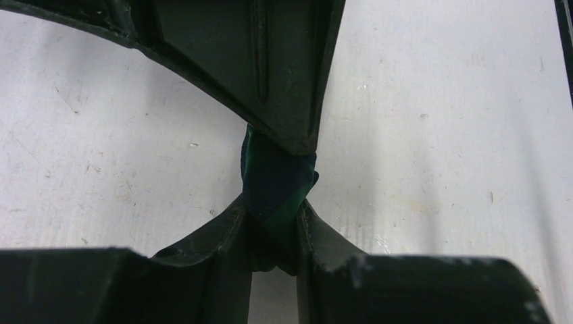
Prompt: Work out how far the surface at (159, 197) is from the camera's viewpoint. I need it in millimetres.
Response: About 151 millimetres from the camera.

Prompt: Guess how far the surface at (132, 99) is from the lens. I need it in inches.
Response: Approximately 6.4 inches.

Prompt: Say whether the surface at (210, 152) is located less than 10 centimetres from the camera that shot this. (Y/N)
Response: N

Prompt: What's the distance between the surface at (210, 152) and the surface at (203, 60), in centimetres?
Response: Around 6.9 centimetres.

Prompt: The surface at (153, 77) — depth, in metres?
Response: The surface at (153, 77) sits about 0.168 metres away.

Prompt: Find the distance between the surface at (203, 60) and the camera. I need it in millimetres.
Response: 96 millimetres or so.

